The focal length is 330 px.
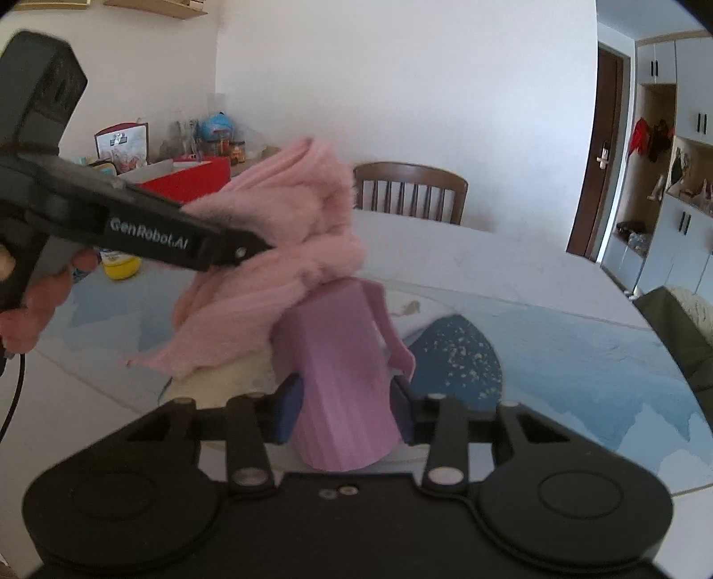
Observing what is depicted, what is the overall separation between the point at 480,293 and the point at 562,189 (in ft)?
3.35

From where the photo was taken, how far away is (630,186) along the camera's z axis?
182.8cm

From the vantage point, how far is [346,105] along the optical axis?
3.508ft

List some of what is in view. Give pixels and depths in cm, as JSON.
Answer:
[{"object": "pink ribbed cup", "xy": [339, 383], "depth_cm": 15.4}, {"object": "towel", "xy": [285, 250], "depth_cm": 15.5}, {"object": "blue patterned mat", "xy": [557, 356], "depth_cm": 29.2}, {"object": "red box", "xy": [187, 181], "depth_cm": 57.8}, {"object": "yellow lidded jar", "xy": [120, 265], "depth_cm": 37.0}]

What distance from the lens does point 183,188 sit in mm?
575

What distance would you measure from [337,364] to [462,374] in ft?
0.51

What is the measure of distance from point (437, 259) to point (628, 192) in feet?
8.54

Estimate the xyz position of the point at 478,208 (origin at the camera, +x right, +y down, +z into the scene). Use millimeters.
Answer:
(458, -393, 1187)

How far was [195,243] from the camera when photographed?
119mm

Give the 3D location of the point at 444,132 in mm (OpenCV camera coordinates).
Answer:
(306, -648, 1060)

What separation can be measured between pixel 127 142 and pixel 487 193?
3.940 ft

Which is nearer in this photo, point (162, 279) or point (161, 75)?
point (162, 279)

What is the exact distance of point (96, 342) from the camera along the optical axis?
263 millimetres

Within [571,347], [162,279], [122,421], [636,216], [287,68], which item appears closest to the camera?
[122,421]

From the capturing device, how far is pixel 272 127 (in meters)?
1.16

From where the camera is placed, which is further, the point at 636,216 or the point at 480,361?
the point at 636,216

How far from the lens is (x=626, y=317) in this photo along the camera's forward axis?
36.9 centimetres

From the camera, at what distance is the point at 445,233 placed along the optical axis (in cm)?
58.4
